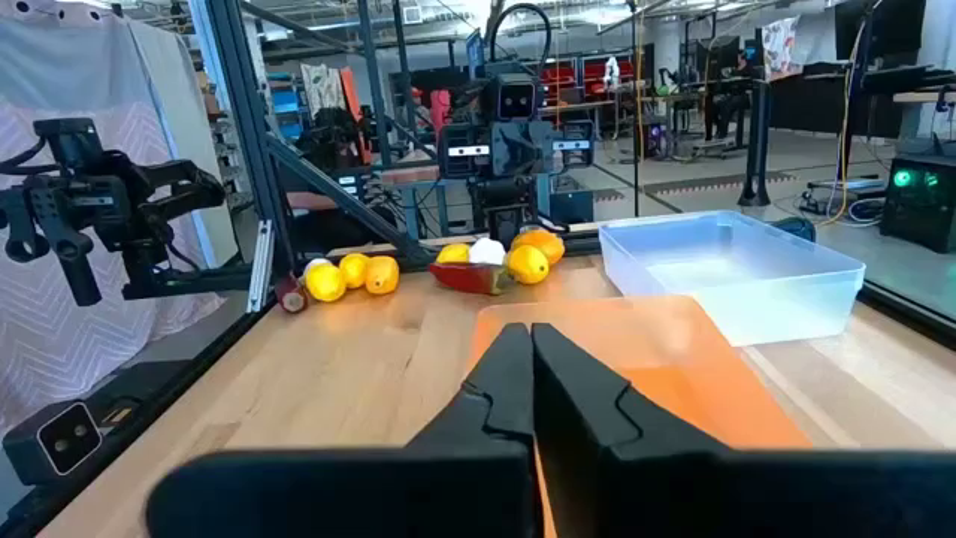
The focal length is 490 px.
the lemon at column 529, row 266 real width:
6 centimeters
the lemon at column 529, row 266 depth from viewpoint:
66 centimeters
